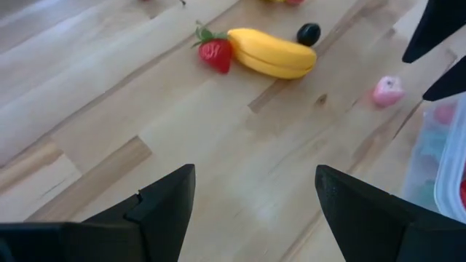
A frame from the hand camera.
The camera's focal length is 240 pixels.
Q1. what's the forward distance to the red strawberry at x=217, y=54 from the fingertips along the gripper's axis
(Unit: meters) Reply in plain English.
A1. The axial distance from the jaws to the red strawberry at x=217, y=54 is 0.129 meters.

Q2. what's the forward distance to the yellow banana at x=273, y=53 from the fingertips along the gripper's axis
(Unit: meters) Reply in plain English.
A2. The axial distance from the jaws to the yellow banana at x=273, y=53 is 0.135 meters.

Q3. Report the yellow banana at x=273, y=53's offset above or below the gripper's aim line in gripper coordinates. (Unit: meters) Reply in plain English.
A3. The up/down move of the end effector in its own frame that lines it up with the yellow banana at x=273, y=53 is 0.050 meters up.

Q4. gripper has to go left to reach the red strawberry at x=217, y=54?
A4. yes

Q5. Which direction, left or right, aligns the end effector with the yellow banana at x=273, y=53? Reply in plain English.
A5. The lateral correction needed for the yellow banana at x=273, y=53 is to the right.

